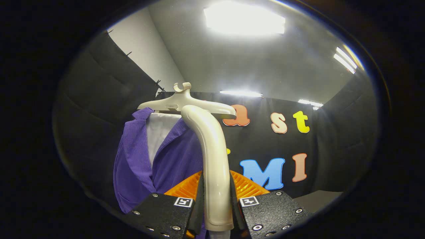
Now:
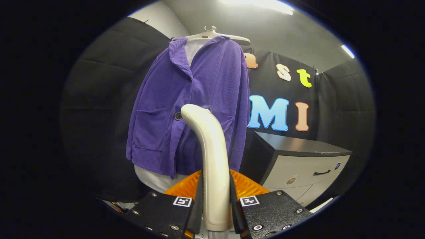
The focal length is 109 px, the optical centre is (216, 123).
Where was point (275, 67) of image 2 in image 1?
[269, 118]
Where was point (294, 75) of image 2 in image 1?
[290, 122]
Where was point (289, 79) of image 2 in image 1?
[284, 130]
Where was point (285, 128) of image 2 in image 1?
[280, 186]
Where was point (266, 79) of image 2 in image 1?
[259, 137]
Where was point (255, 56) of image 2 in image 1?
[247, 108]
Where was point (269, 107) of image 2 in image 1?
[263, 170]
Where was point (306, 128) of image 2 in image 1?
[304, 177]
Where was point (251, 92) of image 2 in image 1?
[242, 158]
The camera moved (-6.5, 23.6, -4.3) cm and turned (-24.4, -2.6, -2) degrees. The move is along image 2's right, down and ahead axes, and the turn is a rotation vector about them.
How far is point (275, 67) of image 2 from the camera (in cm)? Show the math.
Match in image 1: (269, 118)
Lens distortion: too large to triangulate
Depth by eye ~ 79.6 cm
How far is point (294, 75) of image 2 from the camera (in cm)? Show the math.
Match in image 1: (290, 122)
Lens distortion: too large to triangulate
Depth by eye ~ 77.1 cm
